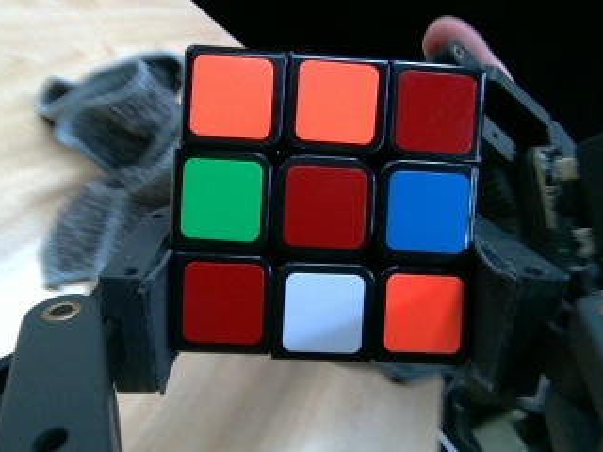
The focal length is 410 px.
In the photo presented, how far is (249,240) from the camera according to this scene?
0.08 m

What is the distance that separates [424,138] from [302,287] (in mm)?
37

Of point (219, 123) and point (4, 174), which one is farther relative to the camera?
point (4, 174)

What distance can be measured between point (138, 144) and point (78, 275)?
2.89 inches

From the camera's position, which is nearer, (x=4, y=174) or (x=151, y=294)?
(x=151, y=294)

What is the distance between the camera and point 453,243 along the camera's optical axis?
8.2cm

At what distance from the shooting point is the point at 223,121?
7.8cm

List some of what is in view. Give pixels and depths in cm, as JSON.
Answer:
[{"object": "cube", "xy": [326, 202], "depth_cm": 8.1}]

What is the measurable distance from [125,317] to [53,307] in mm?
13

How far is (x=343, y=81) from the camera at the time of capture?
0.08m

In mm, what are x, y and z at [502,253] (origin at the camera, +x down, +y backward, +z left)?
(5, -80, -37)

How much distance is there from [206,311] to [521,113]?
0.14 meters

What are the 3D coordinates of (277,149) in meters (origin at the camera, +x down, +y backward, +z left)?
(-0.015, -0.082, 0.005)

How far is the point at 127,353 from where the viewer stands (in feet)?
0.24

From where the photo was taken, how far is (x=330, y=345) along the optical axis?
84mm

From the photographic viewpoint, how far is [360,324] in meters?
0.08

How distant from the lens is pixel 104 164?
202 mm

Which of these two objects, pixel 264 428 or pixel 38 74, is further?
pixel 38 74
